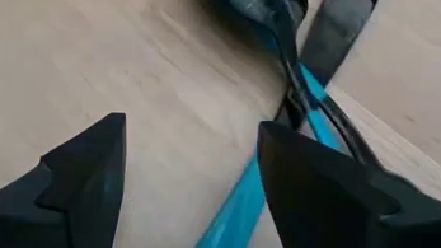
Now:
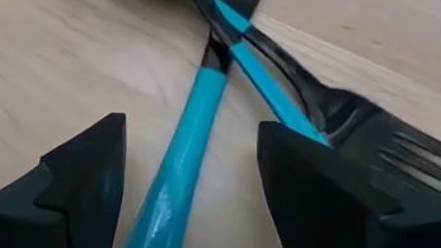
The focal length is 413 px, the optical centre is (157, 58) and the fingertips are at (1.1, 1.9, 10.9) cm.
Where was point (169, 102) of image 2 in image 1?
[238, 145]
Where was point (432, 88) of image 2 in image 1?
out of view
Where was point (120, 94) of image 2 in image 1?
[194, 128]
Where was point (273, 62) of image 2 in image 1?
[340, 135]
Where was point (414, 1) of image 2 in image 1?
out of view
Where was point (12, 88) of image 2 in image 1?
[96, 97]
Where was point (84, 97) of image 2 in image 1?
[162, 122]
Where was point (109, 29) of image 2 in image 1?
[195, 65]
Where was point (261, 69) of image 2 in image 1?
[330, 139]
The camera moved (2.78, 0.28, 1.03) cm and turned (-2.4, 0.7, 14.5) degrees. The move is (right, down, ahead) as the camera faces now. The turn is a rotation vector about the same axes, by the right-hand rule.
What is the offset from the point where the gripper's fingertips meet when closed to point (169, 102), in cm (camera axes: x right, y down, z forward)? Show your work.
In image 1: (238, 145)
Lens distortion: small
Without the rotation = (238, 145) rotated by (2.4, -0.7, -14.5) degrees = (249, 105)
Shift in x = 249 - 169 = 80 px
Pixels from centre = 249 - 157 = 92 px
Depth = (focal length * move right - pixels from centre * move ahead) / shift = (413 * 2.78 - 92 * 1.03) / 80 = (1148.14 - 94.76) / 80 = 1053.38 / 80 = 13.2 cm
Right of the camera = (x - centre x) * depth / focal length = (169 - 157) * 13.2 / 413 = 0.4 cm
Down from the camera = (y - centre y) * depth / focal length = (102 - 58) * 13.2 / 413 = 1.4 cm
Offset = (right, down, depth) - fingertips = (0.4, 1.4, 13.2) - (1.1, 1.9, 10.9) = (-0.7, -0.5, 2.3) cm
Would closing now pinch that exact spot? no
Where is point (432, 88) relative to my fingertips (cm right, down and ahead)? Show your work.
In image 1: out of view, so can't triangulate
Depth ≈ 12.9 cm
Right of the camera = (x - centre x) * depth / focal length = (432 - 157) * 12.9 / 413 = 8.6 cm
Down from the camera = (y - centre y) * depth / focal length = (88 - 58) * 12.9 / 413 = 0.9 cm
Offset = (right, down, depth) - fingertips = (8.6, 0.9, 12.9) - (1.1, 1.9, 10.9) = (7.5, -1.0, 2.0) cm
Would closing now pinch that exact spot? no
